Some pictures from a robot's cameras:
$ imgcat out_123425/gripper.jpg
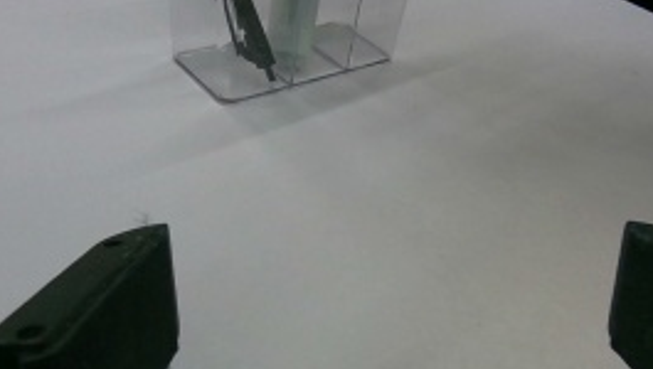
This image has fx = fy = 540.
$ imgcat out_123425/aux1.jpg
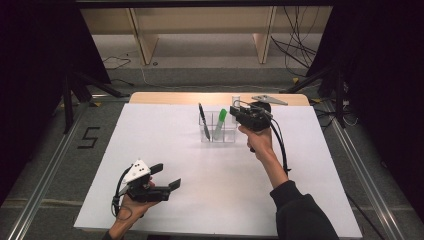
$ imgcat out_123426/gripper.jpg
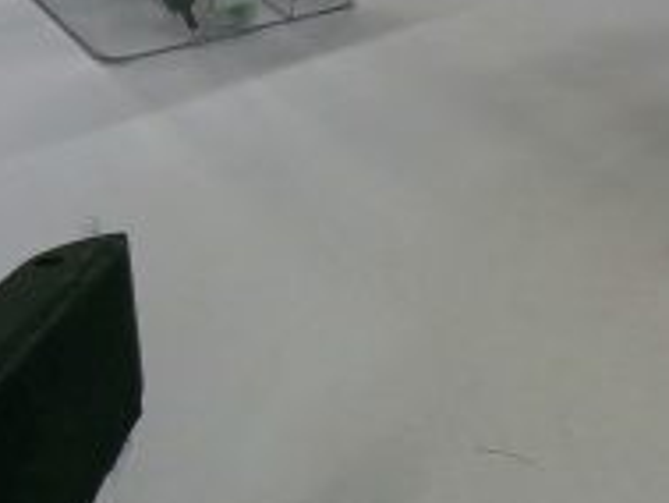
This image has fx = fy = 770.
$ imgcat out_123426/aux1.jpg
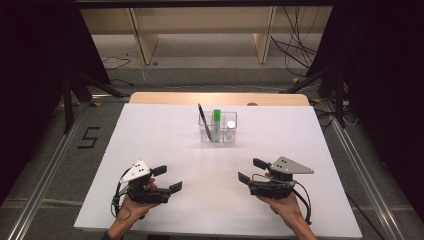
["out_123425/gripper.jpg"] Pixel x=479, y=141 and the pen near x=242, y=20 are 13.9 centimetres apart.
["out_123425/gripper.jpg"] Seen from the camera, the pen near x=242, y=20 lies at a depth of 25.7 centimetres.
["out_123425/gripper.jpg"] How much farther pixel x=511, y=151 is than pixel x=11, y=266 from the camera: 10.4 centimetres.
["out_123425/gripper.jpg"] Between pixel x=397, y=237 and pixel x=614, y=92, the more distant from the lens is pixel x=614, y=92.
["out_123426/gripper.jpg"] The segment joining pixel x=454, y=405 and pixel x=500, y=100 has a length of 15.6 centimetres.
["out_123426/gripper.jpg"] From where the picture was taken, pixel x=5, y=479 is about 6.8 centimetres away.
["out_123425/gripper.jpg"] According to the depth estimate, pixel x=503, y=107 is 32.7 centimetres from the camera.
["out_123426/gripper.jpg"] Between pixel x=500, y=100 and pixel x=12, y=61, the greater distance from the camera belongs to pixel x=500, y=100.
